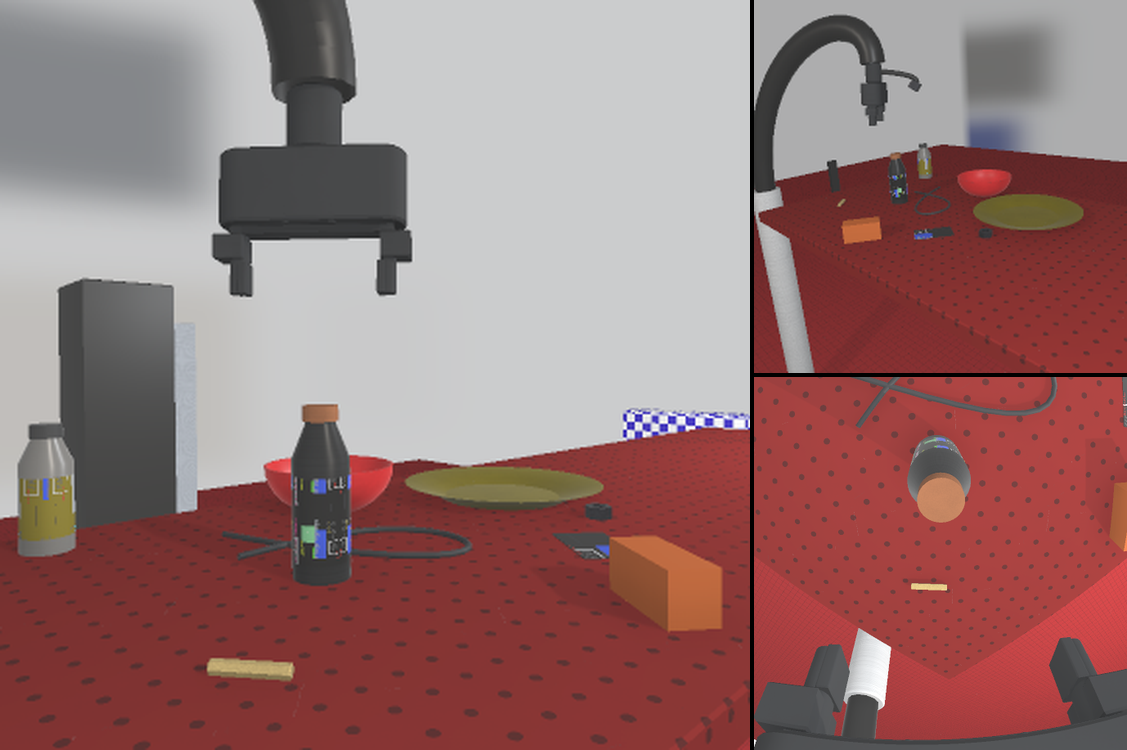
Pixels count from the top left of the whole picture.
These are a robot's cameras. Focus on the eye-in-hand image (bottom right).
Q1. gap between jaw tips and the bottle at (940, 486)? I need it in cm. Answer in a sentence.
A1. From the end effector fingertips to the bottle at (940, 486) it is 10.1 centimetres.

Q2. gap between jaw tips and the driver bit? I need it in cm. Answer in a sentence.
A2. From the end effector fingertips to the driver bit it is 25.7 centimetres.

